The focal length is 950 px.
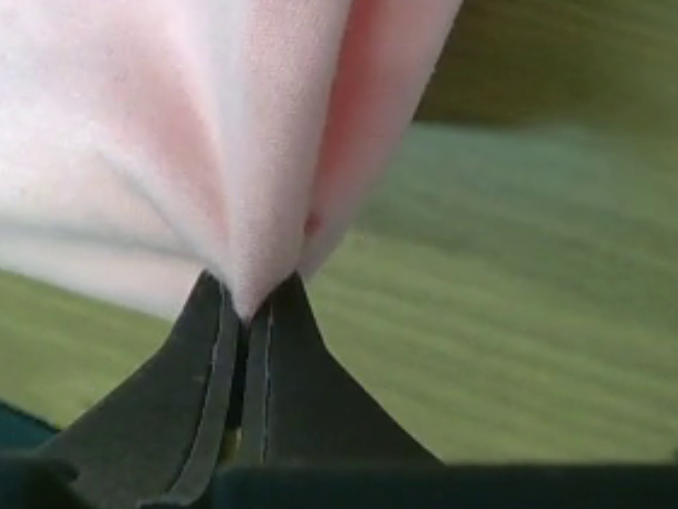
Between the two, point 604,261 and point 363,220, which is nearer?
point 604,261

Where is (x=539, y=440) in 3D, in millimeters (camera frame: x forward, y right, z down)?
(232, 47, 44)

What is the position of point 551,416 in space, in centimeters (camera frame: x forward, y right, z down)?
(22.7, 4.9, 3.7)

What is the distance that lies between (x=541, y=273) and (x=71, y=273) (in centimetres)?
10.4

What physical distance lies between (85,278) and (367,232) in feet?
0.279

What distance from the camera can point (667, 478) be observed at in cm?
3.5

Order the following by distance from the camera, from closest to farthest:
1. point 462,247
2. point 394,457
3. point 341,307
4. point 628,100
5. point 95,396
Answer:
point 394,457 → point 628,100 → point 462,247 → point 341,307 → point 95,396

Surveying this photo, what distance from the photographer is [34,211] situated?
0.154 meters

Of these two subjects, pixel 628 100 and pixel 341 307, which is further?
pixel 341 307

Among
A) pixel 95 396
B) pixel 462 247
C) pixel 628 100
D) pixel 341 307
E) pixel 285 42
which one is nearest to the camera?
pixel 285 42

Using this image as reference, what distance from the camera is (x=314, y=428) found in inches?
3.41

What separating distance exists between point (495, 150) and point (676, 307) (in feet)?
0.162

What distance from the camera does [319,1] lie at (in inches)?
4.96

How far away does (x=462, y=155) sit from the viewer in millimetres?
210

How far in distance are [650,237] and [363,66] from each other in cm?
8.4

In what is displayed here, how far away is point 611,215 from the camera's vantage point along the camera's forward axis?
20.0cm

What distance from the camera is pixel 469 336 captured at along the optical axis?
9.01 inches

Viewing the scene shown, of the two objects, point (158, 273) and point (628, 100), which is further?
point (628, 100)

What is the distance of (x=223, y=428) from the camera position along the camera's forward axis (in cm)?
8.7

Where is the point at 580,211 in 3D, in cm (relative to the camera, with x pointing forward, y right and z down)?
(20.3, 5.1, -0.9)

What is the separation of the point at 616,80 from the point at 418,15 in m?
0.055

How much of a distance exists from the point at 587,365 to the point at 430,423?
0.152ft

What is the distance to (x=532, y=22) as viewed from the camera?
19.0 centimetres
